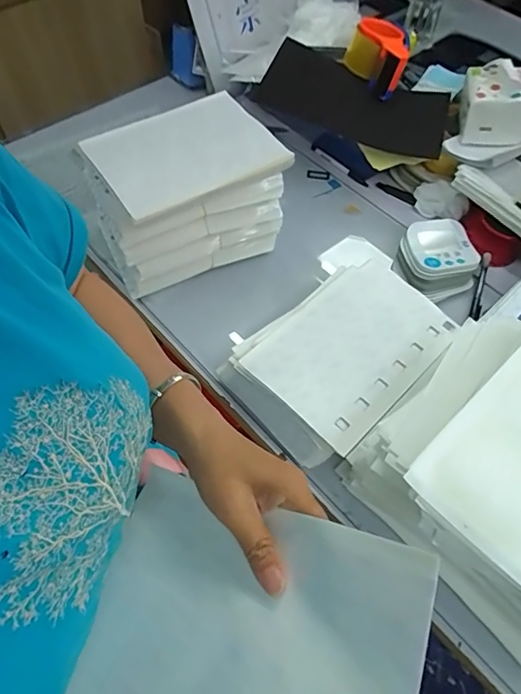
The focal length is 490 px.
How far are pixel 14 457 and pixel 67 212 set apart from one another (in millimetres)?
205

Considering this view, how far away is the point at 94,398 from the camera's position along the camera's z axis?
280mm

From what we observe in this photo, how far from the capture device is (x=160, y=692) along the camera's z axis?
11.69 inches

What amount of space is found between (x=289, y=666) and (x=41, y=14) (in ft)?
5.050

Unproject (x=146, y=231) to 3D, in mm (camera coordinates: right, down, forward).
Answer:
(-135, -138, 581)

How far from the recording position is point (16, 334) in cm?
24.6

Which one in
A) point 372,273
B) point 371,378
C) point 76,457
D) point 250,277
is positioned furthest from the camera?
point 250,277

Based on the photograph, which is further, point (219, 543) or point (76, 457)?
point (219, 543)

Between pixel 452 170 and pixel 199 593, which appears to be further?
pixel 452 170

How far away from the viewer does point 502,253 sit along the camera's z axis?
0.711 meters

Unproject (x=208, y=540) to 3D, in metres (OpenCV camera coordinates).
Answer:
(-0.036, 0.134, 0.338)

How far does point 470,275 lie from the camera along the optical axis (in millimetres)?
697

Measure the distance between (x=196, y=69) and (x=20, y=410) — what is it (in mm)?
847

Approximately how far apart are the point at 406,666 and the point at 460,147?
2.269 ft

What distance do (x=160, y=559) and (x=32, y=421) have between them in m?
0.155

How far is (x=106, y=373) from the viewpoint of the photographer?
29.4 centimetres

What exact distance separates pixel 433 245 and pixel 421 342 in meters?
0.177

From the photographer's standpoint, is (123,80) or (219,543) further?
(123,80)

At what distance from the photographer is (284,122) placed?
0.822 meters

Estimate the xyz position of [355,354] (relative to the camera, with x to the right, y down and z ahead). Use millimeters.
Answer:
(118, 10, 603)

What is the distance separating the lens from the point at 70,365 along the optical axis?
0.270 m

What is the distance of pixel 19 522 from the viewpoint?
0.783ft

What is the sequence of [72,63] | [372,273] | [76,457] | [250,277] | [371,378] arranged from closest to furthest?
[76,457]
[371,378]
[372,273]
[250,277]
[72,63]
